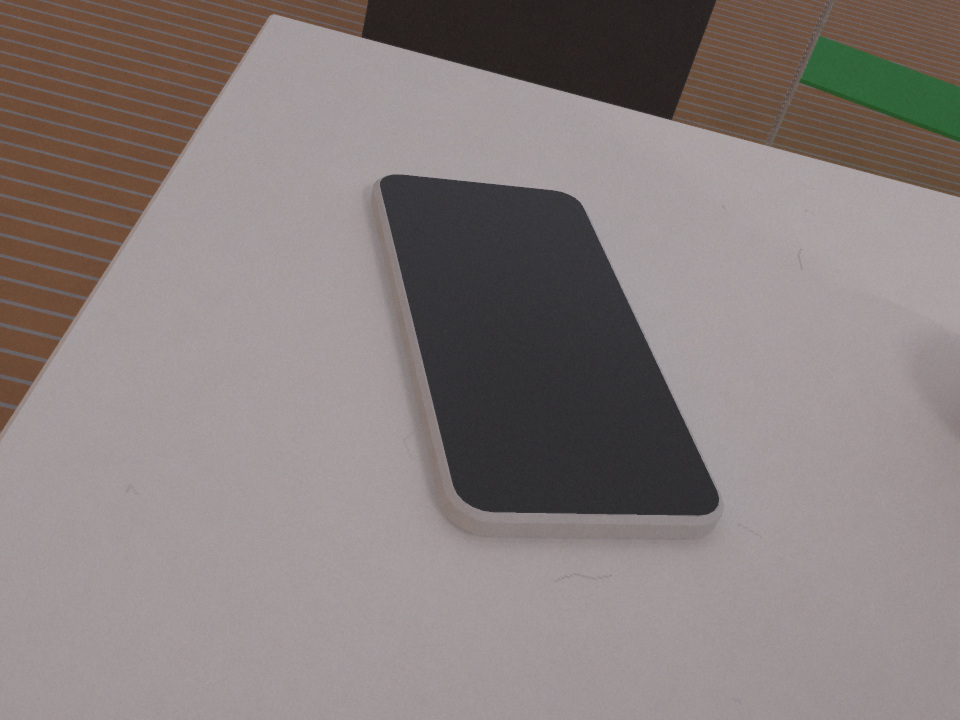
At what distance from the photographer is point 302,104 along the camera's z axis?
0.445m

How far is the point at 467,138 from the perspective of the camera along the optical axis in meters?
0.455

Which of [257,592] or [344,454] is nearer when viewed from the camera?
[257,592]

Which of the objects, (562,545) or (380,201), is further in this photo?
(380,201)

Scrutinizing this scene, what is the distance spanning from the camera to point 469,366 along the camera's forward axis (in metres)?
0.332

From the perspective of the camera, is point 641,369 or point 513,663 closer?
point 513,663

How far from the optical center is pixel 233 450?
0.972 ft

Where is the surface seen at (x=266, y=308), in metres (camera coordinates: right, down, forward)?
(-0.062, -0.015, 0.344)

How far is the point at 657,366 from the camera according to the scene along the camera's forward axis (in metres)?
0.353

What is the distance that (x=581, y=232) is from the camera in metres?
0.404

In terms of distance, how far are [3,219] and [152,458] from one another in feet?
5.096

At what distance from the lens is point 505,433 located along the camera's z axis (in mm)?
313

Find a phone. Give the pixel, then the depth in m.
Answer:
[534,368], 0.338 m

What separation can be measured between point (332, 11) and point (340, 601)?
7.939 ft

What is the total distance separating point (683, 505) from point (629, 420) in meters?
0.033

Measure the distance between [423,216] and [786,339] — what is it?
0.129m

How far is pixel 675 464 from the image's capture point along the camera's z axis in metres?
0.320

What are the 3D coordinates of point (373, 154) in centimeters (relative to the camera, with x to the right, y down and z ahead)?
(-3.9, -7.5, 42.8)
